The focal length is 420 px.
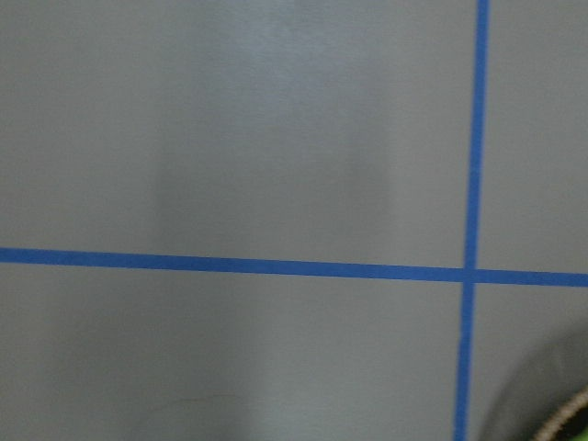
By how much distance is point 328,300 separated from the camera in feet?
1.001

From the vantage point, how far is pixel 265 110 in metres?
0.311

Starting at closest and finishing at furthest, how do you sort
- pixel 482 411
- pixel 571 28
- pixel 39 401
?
1. pixel 39 401
2. pixel 482 411
3. pixel 571 28

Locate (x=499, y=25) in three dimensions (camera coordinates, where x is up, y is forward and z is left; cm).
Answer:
(15.0, 32.8, -15.9)

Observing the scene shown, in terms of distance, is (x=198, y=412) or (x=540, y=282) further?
(x=540, y=282)

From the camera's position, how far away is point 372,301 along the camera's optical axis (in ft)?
1.008

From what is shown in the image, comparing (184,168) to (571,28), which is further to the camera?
(571,28)

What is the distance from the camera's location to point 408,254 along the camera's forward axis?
31.1cm

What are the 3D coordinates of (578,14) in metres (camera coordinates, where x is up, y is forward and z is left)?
(0.162, 0.333, -0.224)

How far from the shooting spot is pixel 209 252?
0.301 metres

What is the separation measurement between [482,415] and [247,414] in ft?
0.557

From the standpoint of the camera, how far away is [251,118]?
0.310m

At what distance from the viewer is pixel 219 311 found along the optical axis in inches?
11.78

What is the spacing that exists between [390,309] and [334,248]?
2.34 inches

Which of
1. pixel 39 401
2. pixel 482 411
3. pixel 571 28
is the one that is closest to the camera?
pixel 39 401

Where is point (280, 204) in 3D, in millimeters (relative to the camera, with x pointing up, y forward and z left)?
(11, 307, 10)

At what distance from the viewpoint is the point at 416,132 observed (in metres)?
0.318

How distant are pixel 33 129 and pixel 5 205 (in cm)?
5.7

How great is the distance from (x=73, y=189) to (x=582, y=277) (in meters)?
0.379

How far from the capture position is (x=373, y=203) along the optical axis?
0.312 meters

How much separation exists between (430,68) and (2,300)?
13.76 inches

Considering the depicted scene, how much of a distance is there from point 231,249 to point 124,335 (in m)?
0.094
